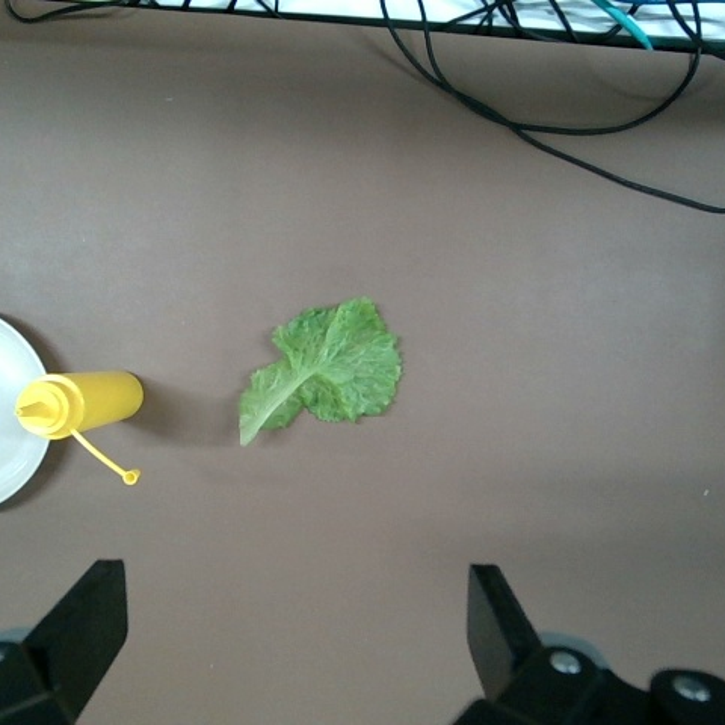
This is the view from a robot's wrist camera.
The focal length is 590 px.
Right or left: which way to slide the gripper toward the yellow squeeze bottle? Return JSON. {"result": "left"}
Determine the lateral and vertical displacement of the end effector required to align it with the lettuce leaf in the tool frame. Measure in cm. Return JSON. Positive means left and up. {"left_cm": -1.3, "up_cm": 1.2}
